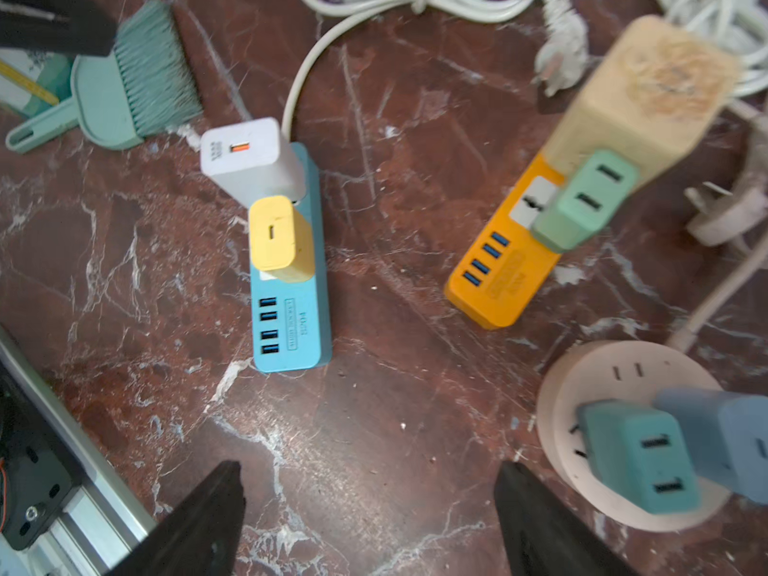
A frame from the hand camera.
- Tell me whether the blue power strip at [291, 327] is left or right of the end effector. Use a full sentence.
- With the gripper as reference, the blue power strip at [291, 327] sits to the left.
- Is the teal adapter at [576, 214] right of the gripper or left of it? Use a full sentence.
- In the photo, the teal adapter at [576, 214] is found to the right of the gripper.
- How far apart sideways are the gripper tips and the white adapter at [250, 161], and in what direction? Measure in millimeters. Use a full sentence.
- I need to move sideways to line up with the white adapter at [250, 161], and the move is 73 mm left.
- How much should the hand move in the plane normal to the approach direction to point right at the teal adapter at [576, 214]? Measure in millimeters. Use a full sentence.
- The alignment correction needed for the teal adapter at [576, 214] in the gripper's own frame is 106 mm right and 46 mm up.
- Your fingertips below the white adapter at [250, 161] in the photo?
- Yes.
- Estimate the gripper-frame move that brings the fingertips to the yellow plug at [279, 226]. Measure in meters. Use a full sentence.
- Using the gripper's own axes, the move from the fingertips to the yellow plug at [279, 226] is 0.056 m left, 0.033 m up and 0.127 m forward.
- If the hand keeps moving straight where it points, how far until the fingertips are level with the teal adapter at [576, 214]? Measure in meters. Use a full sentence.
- For the fingertips to be even with the teal adapter at [576, 214], the arm must advance 0.105 m.
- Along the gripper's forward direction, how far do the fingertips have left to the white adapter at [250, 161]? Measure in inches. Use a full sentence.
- Along the gripper's pointing direction, the white adapter at [250, 161] lies ahead of the fingertips by 5.6 in.
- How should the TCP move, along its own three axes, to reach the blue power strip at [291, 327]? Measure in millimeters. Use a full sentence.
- The TCP reaches the blue power strip at [291, 327] after a tool-frame translation of 56 mm left, 35 mm down and 130 mm forward.
